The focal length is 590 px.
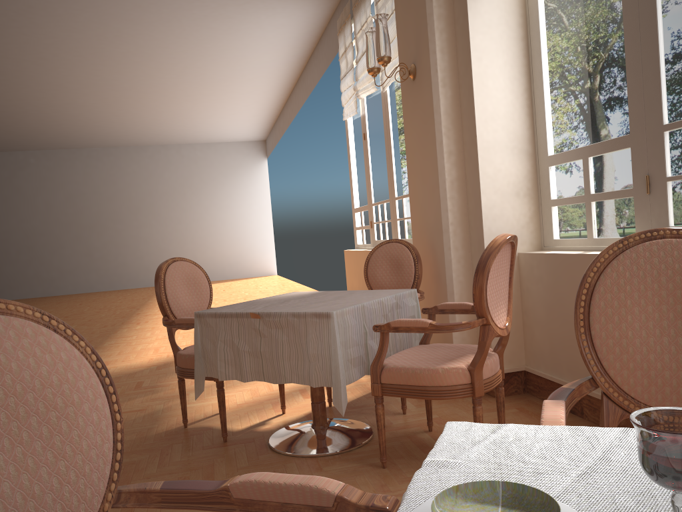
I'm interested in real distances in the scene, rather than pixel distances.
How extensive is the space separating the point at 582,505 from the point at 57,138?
16272 mm

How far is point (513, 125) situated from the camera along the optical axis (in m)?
3.29

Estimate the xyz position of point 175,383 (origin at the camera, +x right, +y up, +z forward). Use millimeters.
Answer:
(-1212, -882, 4326)

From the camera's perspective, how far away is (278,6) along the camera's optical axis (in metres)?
7.62

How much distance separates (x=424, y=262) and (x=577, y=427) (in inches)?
117

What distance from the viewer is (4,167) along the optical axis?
52.3 ft

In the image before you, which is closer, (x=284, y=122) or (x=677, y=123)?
(x=677, y=123)

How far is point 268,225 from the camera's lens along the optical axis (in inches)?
691

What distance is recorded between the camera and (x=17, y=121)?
41.4 ft

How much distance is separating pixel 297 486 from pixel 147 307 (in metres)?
10.3

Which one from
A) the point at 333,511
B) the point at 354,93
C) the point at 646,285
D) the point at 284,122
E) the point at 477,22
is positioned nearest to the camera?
the point at 333,511

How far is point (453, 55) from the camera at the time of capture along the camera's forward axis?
340cm

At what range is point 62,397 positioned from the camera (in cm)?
80

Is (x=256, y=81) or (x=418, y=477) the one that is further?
(x=256, y=81)

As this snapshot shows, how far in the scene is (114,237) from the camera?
654 inches

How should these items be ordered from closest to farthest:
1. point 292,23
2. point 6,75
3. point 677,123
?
point 677,123 < point 292,23 < point 6,75

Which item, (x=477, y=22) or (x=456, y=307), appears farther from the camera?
(x=477, y=22)

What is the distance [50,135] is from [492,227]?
13.8 m

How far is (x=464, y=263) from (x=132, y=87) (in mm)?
9223

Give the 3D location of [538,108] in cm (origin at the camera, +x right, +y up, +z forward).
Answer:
(109, 85, 326)

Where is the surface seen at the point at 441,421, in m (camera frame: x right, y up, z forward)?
(0.51, -0.80, 2.99)

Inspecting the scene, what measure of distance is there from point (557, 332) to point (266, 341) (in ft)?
4.92

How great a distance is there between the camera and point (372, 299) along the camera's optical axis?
8.78 feet
